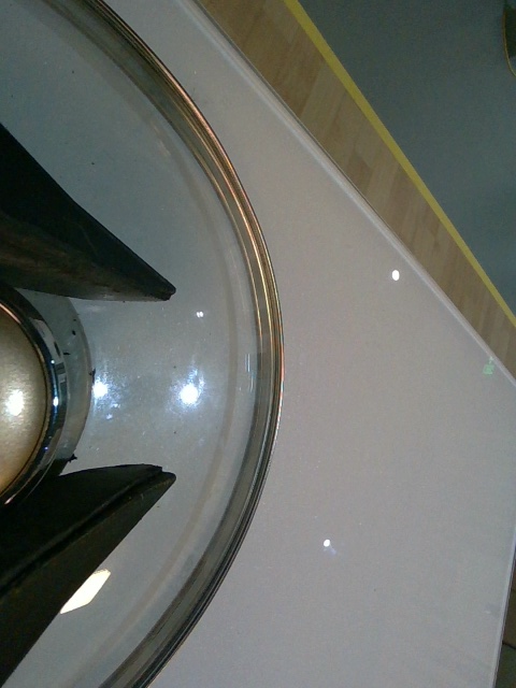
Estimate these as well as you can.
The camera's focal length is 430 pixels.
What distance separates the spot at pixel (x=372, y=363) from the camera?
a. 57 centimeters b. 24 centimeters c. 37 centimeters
b
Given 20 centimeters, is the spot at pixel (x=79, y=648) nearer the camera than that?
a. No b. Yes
b
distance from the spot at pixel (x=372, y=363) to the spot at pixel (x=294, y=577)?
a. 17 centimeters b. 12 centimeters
b
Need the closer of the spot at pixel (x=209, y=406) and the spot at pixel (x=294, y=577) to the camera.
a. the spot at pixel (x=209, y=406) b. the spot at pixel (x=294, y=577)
a
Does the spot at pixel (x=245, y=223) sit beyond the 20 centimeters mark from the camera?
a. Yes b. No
b
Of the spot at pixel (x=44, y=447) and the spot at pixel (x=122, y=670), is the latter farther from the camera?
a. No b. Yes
b
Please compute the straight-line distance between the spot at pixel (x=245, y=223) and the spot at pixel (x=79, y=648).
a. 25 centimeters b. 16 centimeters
b
